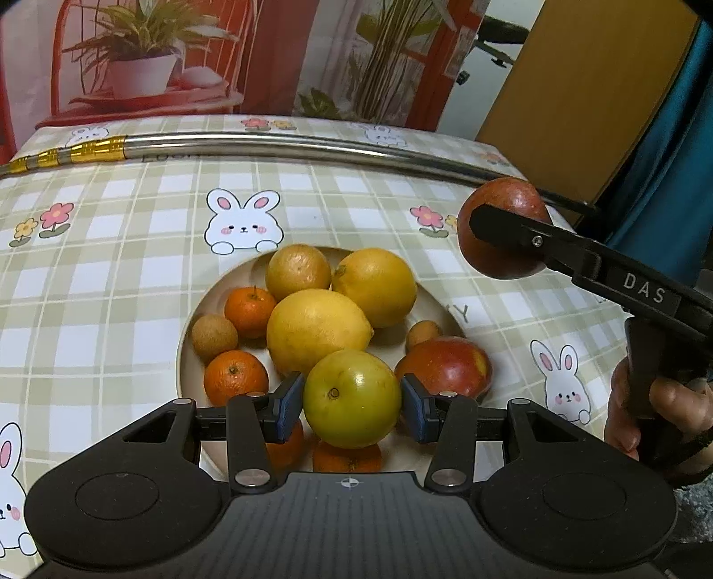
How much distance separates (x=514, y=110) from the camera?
578mm

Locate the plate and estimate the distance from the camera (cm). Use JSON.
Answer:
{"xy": [190, 356], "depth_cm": 18.0}

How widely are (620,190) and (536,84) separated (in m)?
0.302

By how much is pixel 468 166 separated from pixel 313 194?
0.838 ft

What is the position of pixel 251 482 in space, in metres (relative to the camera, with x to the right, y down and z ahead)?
(-0.020, 0.037, 0.059)

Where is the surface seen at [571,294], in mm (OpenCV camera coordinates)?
(295, -8, 373)

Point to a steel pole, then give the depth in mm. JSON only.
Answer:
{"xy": [289, 149], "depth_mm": 361}

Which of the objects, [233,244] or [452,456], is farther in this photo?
[233,244]

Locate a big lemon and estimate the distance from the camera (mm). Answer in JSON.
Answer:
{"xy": [317, 329], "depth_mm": 177}

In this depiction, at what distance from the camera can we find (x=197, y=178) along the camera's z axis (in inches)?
12.27

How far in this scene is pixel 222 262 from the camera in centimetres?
25.6

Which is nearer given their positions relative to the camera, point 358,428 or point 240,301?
point 358,428

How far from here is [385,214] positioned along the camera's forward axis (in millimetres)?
355

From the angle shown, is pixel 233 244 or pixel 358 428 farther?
pixel 233 244

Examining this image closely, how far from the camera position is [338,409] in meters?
0.124

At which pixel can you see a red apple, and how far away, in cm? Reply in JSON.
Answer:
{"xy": [446, 366], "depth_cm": 17.8}

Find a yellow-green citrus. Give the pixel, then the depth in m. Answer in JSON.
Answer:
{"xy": [352, 397], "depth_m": 0.124}

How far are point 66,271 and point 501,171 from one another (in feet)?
2.205

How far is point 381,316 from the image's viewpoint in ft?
0.722

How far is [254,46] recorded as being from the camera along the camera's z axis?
48.9 centimetres

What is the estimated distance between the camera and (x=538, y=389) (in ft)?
0.859

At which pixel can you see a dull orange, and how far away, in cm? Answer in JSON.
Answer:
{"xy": [298, 271], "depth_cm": 21.3}

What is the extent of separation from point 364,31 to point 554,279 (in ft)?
1.975
